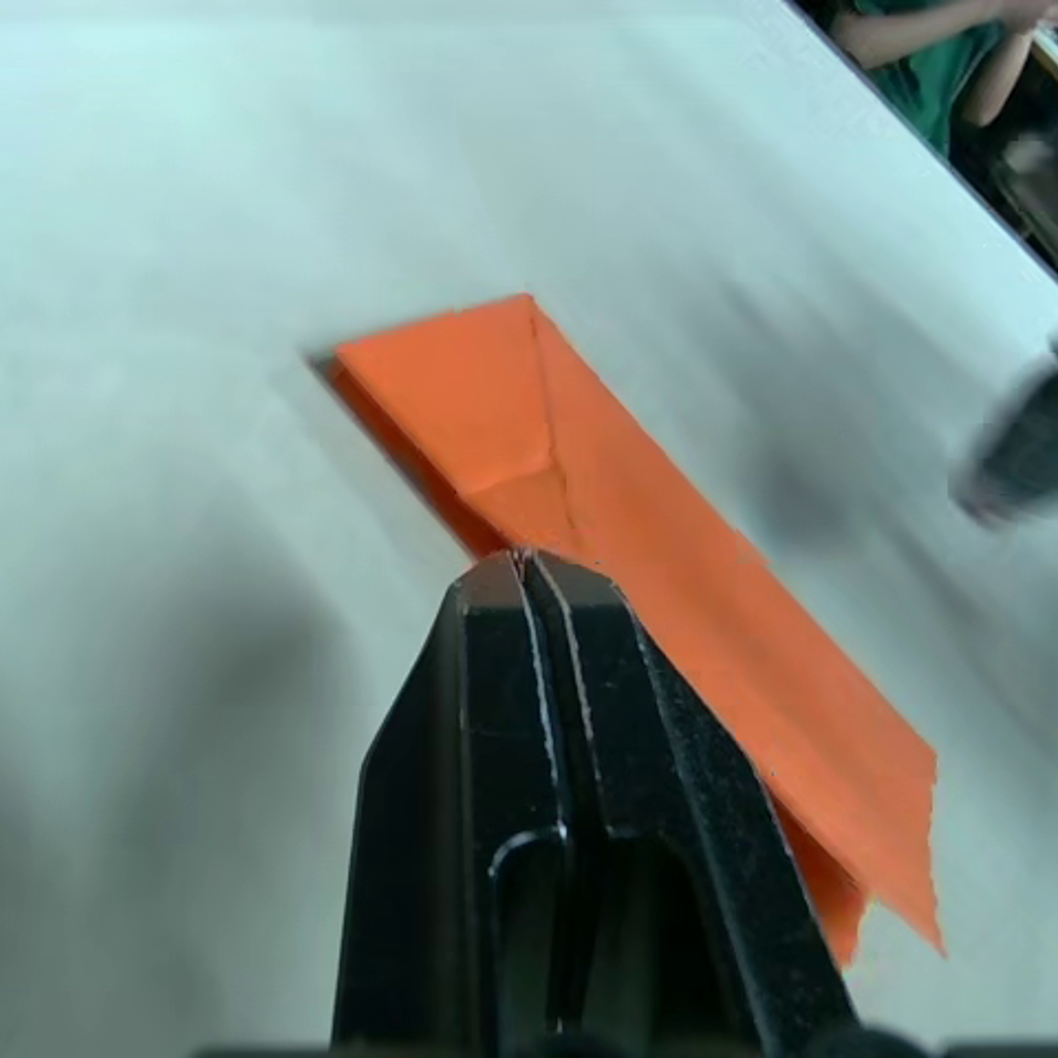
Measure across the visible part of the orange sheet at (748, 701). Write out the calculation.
Actual span ≈ 14.1 cm
Edge pixels: (414, 327), (935, 911)
Span in the image = √((935 - 414)² + (911 - 327)²) = 783 px
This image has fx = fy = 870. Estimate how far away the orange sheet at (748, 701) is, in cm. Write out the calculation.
Depth = focal length × actual span / span in the image = 870 × 14.1 / 783 = 15.7 cm
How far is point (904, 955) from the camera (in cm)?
14.2
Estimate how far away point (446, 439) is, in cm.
15.0
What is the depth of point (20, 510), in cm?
10.7
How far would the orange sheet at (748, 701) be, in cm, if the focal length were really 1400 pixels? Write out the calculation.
Depth = focal length × actual span / span in the image = 1400 × 14.1 / 783 = 25.2 cm
